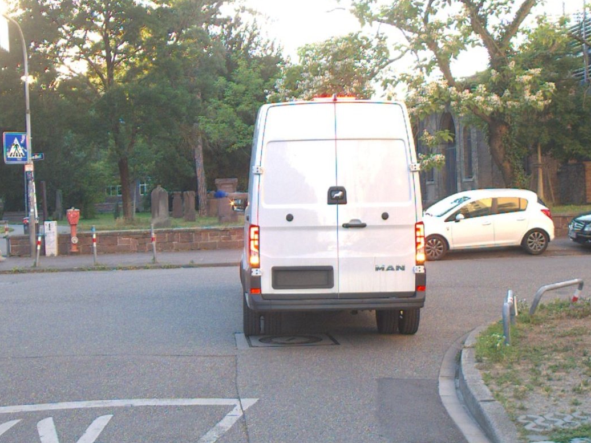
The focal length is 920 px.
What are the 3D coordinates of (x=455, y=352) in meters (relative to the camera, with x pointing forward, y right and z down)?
(9.74, 1.67, 1.30)

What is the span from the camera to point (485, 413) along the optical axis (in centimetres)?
699

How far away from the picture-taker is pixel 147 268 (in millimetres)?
22520

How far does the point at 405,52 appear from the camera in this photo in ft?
82.8

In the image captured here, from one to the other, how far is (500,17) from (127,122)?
17778mm

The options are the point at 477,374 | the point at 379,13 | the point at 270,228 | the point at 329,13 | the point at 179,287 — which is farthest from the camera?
the point at 329,13

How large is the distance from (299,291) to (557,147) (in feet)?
93.0

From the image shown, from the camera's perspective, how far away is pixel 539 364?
8.20 meters

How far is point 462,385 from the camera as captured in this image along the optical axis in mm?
8060

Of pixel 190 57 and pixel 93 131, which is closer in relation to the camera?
pixel 93 131

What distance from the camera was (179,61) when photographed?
41.9 meters

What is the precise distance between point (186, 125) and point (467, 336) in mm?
39769

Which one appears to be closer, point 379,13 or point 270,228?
point 270,228

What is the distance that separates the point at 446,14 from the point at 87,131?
65.7 ft

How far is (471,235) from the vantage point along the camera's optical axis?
22504mm

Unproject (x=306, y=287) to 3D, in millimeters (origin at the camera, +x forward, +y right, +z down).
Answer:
(9745, 116, 665)

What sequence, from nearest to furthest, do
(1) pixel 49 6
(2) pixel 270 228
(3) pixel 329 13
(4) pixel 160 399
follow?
(4) pixel 160 399 < (2) pixel 270 228 < (3) pixel 329 13 < (1) pixel 49 6

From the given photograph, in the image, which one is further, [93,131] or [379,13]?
[93,131]

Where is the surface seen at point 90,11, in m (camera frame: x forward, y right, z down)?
(40.79, -9.17, -9.02)

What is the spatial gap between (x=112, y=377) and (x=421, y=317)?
4.00m

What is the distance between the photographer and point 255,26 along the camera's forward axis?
66.5 metres

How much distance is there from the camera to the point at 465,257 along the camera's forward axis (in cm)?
2256

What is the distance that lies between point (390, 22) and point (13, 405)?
800 inches
